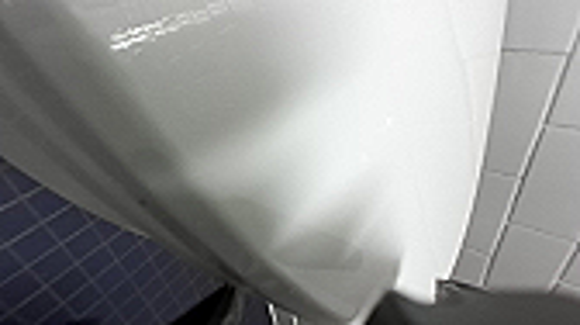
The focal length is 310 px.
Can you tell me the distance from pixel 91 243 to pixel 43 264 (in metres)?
0.079

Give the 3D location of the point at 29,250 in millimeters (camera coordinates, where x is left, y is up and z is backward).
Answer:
(423, -131, -506)

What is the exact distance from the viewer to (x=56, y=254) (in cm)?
54.3

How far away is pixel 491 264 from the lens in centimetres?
51.2

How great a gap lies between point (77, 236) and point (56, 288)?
3.85 inches

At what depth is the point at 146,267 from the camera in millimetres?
707

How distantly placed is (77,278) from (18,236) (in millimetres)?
138

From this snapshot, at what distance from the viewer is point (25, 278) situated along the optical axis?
51.2 cm

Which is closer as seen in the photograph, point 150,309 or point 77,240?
point 77,240

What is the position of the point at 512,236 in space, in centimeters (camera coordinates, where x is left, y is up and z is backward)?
(-34.8, -10.1, -47.0)

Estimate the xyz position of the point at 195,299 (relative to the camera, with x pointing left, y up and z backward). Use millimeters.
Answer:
(254, -358, -863)

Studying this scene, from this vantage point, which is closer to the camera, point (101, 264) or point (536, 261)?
point (536, 261)

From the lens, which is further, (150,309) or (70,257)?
(150,309)

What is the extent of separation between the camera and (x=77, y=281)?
1.913 ft

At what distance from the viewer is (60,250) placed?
1.791 ft

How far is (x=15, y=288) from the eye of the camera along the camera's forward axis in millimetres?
503

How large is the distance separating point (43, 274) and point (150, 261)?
210mm

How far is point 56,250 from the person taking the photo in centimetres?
54.2

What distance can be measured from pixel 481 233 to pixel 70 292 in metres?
0.738

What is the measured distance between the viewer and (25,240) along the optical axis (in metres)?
0.499

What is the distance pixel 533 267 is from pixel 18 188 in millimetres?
804
